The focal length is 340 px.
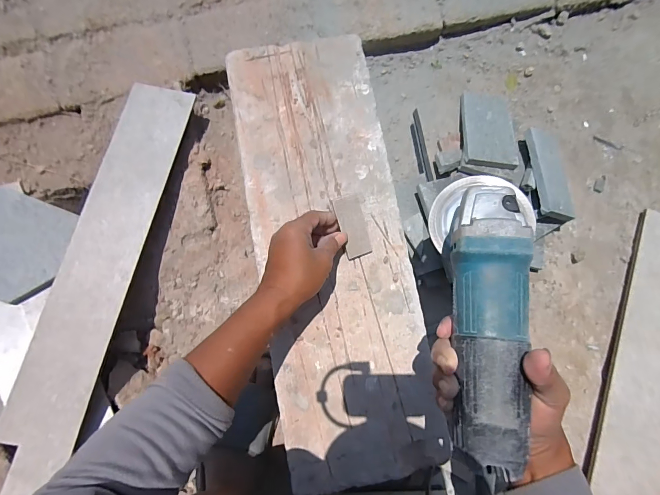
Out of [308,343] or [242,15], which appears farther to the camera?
[242,15]

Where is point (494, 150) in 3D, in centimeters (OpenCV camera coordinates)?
(25.7, -15.2, 53.7)

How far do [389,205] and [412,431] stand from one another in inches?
11.21

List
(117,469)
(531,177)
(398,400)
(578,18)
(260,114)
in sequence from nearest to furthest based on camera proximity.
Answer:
(117,469) < (398,400) < (260,114) < (531,177) < (578,18)

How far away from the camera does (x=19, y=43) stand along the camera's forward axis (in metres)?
0.550

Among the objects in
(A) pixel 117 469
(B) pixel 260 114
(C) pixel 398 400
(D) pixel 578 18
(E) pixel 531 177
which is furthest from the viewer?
(D) pixel 578 18

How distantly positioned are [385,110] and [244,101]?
24.6 centimetres

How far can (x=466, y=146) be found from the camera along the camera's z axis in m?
0.541

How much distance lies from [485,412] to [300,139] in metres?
0.385

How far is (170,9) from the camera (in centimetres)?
56.1

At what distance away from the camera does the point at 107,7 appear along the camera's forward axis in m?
0.555

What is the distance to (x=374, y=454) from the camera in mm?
411

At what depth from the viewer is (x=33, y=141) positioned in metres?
0.551

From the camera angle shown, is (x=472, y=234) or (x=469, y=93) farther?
(x=469, y=93)

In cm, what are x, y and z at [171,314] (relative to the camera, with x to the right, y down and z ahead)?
(-24.4, 10.4, 53.5)

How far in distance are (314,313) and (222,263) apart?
0.648 ft

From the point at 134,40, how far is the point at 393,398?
2.158ft

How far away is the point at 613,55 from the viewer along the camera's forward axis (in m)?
0.633

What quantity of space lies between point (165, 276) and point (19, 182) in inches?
10.98

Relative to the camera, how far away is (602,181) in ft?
1.925

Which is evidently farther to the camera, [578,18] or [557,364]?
[578,18]

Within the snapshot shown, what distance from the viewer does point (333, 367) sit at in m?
0.428

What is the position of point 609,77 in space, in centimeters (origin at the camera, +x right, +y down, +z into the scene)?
(51.4, -31.1, 62.8)
